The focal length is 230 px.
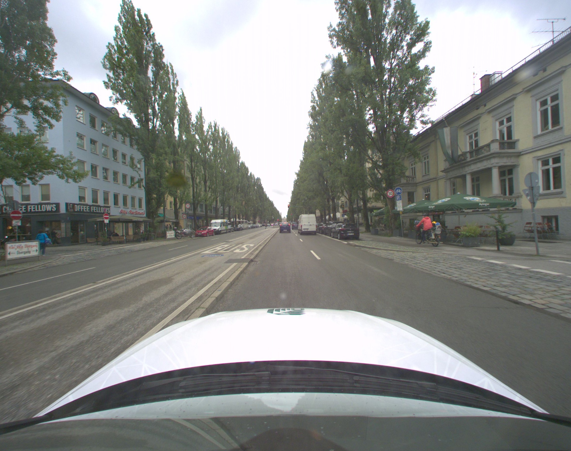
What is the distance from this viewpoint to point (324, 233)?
2750cm

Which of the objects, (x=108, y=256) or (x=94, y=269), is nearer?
(x=94, y=269)

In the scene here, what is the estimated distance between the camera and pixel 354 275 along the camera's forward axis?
643 cm

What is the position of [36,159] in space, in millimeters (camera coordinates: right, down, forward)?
(-13141, -3448, 11853)

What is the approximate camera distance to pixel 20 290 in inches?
236

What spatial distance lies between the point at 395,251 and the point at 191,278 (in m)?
9.08

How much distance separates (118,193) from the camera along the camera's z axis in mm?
30394

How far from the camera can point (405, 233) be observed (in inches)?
828

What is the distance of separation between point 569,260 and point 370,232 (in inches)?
732

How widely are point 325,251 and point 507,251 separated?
7.36 metres

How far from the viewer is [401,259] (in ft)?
29.8

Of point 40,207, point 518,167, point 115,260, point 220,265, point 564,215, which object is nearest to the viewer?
point 220,265

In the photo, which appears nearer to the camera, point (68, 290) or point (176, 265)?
point (68, 290)

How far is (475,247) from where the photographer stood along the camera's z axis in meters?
11.0

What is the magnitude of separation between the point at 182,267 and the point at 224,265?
1345 millimetres

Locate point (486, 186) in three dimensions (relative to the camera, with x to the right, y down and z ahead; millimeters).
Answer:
(16050, -3105, 18354)

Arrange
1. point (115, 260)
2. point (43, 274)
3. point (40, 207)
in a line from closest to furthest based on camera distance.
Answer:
point (43, 274) → point (115, 260) → point (40, 207)

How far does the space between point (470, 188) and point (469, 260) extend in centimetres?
1369

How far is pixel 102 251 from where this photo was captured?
15.6 metres

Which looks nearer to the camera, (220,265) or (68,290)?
(68,290)

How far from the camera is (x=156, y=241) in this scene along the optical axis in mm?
25217

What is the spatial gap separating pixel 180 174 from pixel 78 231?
46.7 feet

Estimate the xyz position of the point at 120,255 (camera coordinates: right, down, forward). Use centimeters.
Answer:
(-1022, 181, 1408)
